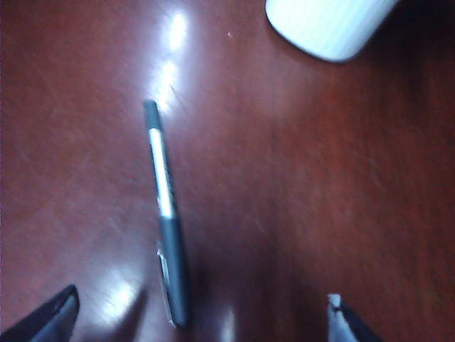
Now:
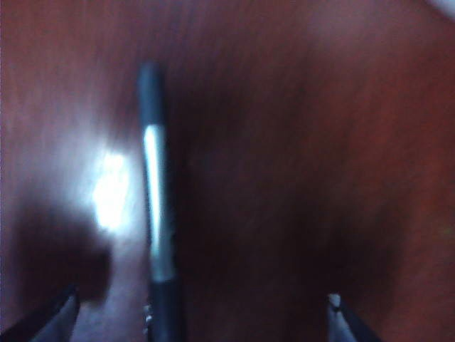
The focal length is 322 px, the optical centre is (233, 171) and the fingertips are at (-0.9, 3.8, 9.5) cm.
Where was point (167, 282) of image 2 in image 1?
[171, 219]
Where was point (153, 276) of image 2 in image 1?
[162, 217]
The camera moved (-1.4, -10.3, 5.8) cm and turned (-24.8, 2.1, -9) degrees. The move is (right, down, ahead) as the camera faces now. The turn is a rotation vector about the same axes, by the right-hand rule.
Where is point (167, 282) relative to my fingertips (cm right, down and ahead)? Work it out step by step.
Match in image 1: (171, 219)
Lens distortion: small
With the camera's turn undone = (171, 219) rotated by (24.8, -2.1, 9) degrees = (160, 65)
Disparity in y = 65 - 282 = -217 px
Pixels from centre = 65 - 171 = -106 px
Depth = (focal length · move down - pixels from centre · move ahead) / disparity = (322 · (-10.3) - (-106) · 5.8) / (-217) = (-3316.6 - (-614.8)) / (-217) = -2701.8 / (-217) = 12.5 cm
Right of the camera = (x - centre x) · depth / focal length = (167 - 233) · 12.5 / 322 = -2.6 cm
Down from the camera = (y - centre y) · depth / focal length = (282 - 171) · 12.5 / 322 = 4.3 cm
From the fingertips = (right, down, depth) - fingertips = (-2.6, 4.3, 12.5) - (-0.9, 3.8, 9.5) = (-1.7, 0.5, 3.0) cm
Would closing now pinch that exact spot? no
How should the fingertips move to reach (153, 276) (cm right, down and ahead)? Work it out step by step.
Match in image 1: (162, 217)
Lens distortion: small
With the camera's turn undone = (162, 217) rotated by (24.8, -2.1, 9) degrees = (151, 61)
Disparity in y = 61 - 276 = -215 px
Pixels from centre = 61 - 171 = -110 px
Depth = (focal length · move down - pixels from centre · move ahead) / disparity = (322 · (-10.3) - (-110) · 5.8) / (-215) = (-3316.6 - (-638)) / (-215) = -2678.6 / (-215) = 12.5 cm
Right of the camera = (x - centre x) · depth / focal length = (153 - 233) · 12.5 / 322 = -3.1 cm
Down from the camera = (y - centre y) · depth / focal length = (276 - 171) · 12.5 / 322 = 4.1 cm
From the fingertips = (right, down, depth) - fingertips = (-3.1, 4.1, 12.5) - (-0.9, 3.8, 9.5) = (-2.2, 0.3, 3.0) cm
Would closing now pinch that exact spot? no
